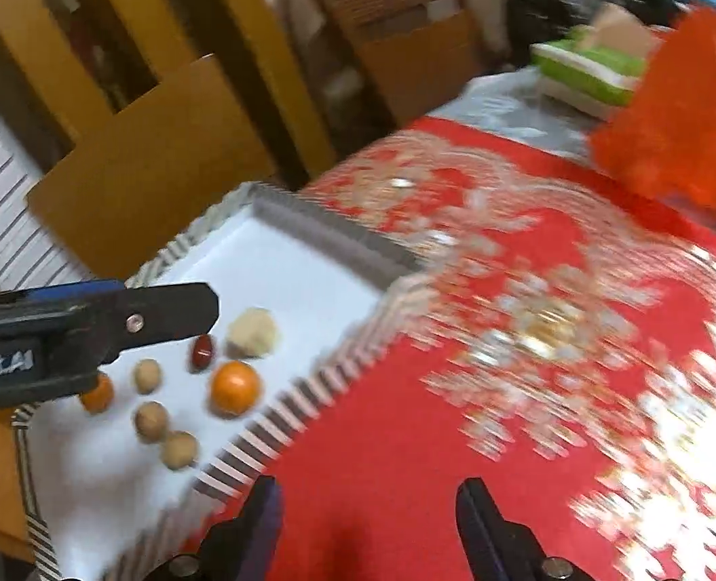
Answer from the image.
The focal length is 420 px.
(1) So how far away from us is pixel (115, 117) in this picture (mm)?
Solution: roughly 564 mm
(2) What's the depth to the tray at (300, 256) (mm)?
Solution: roughly 333 mm
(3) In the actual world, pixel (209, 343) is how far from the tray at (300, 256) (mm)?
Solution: roughly 101 mm
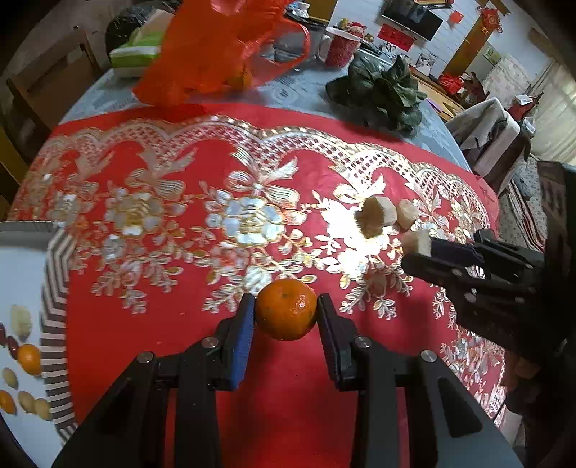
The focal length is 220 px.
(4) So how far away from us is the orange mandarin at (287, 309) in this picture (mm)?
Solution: roughly 106 mm
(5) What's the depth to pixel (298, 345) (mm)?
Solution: roughly 155 mm
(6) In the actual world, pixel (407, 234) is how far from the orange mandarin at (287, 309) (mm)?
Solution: roughly 119 mm
